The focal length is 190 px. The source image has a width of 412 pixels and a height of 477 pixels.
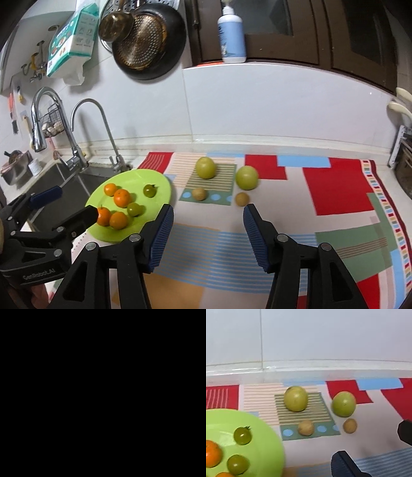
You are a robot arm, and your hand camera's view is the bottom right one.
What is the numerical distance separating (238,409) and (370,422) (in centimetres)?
27.2

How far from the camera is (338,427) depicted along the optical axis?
35.8 cm

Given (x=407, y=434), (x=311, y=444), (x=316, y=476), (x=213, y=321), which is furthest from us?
(x=213, y=321)

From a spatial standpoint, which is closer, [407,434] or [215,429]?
[407,434]

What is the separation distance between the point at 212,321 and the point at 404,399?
49.3 centimetres

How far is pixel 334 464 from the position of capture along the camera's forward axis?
0.371ft

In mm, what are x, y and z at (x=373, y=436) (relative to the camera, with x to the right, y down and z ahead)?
(127, 78, 347)

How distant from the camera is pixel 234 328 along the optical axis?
0.369m

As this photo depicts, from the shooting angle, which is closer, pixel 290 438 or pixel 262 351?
pixel 290 438

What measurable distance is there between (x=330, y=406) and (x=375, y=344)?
0.221 metres

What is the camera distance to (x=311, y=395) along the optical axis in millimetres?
433

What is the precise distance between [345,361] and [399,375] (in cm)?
19.5

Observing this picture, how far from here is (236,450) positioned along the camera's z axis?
0.272 meters

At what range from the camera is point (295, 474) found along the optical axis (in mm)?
259

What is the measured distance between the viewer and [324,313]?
407mm

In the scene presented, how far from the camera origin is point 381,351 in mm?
502

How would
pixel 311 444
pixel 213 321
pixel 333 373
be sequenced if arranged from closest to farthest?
pixel 311 444, pixel 213 321, pixel 333 373

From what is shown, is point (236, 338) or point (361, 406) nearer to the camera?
point (236, 338)

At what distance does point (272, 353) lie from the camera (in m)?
0.425

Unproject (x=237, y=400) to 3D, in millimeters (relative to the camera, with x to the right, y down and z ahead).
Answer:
(-149, 16, 384)

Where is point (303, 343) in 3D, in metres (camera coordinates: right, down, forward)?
(-0.010, -0.112, 0.433)

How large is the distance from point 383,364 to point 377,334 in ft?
0.296

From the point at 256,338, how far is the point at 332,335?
0.175 meters
